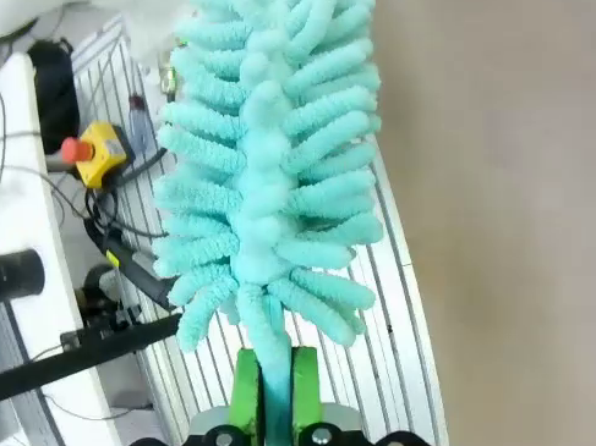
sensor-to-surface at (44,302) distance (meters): 0.63
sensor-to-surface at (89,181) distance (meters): 0.63
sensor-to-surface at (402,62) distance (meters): 0.33
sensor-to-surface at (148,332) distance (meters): 0.44
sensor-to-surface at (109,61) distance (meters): 0.67
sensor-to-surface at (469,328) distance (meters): 0.32
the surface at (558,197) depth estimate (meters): 0.29
